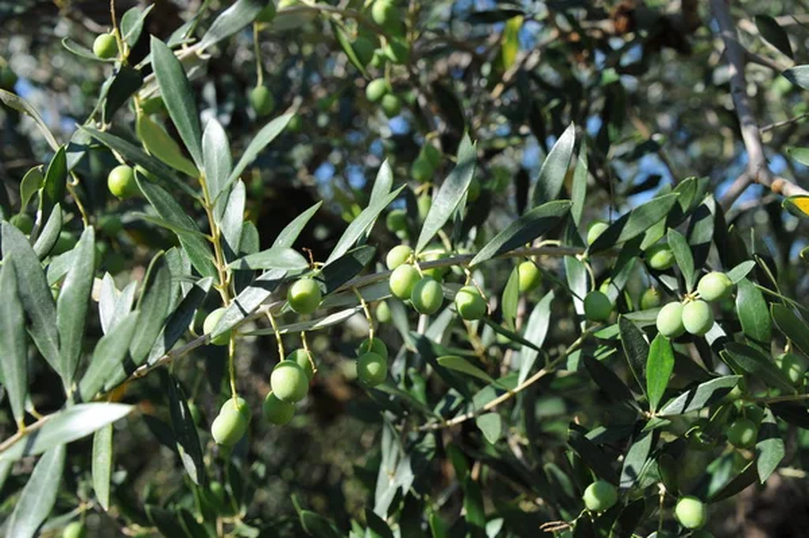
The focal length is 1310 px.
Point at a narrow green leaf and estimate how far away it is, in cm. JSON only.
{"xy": [76, 305], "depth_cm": 50.4}
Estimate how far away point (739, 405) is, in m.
0.62
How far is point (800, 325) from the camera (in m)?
0.59
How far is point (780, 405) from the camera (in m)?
0.62
